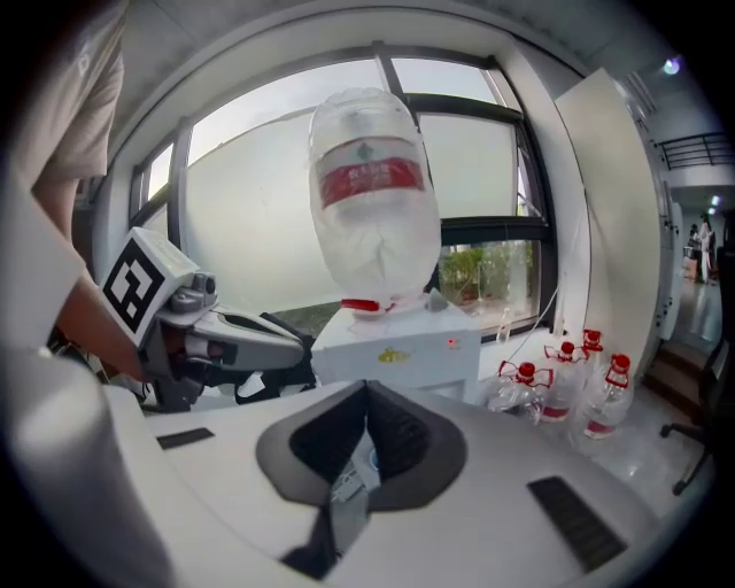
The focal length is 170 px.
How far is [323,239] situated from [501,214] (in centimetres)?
119.3

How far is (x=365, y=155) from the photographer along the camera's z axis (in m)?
0.234

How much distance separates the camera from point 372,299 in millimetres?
315

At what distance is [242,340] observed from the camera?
0.396 feet

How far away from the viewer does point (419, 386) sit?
28.0cm

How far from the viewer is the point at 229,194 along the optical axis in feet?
2.788

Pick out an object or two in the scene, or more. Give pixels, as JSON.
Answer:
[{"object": "thin white packet", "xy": [351, 484]}]

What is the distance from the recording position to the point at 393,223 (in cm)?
25.8

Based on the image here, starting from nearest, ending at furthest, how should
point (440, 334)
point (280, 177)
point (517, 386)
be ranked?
point (440, 334) → point (517, 386) → point (280, 177)

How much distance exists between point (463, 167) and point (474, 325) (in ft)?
3.548

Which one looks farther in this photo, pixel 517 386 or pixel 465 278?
pixel 465 278

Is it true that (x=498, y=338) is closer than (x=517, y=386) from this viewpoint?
No

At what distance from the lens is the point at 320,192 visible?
28.9 centimetres

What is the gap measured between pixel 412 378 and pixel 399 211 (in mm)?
276

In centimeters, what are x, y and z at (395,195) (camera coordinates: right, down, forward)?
(4.2, -15.5, 24.8)

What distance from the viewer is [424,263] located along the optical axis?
0.288 m

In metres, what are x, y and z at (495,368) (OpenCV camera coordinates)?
(0.641, 0.371, 0.722)

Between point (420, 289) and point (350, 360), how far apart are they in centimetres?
18.2
